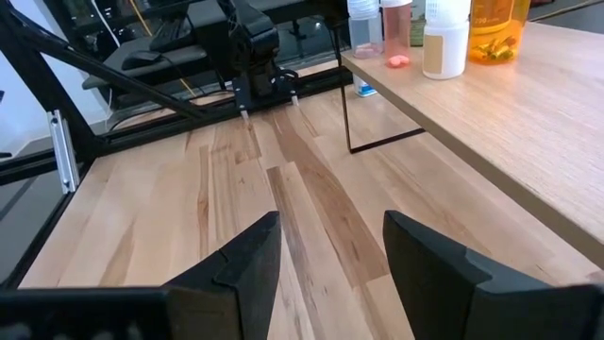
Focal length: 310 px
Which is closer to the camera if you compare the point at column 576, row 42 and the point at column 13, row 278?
The point at column 576, row 42
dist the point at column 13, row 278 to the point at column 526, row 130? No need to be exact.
55 centimeters
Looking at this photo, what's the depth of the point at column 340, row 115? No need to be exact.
56 centimeters
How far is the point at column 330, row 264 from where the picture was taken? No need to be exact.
31 centimeters
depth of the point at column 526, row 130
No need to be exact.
18 centimeters
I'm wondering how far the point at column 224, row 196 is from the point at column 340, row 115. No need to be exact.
26 centimeters
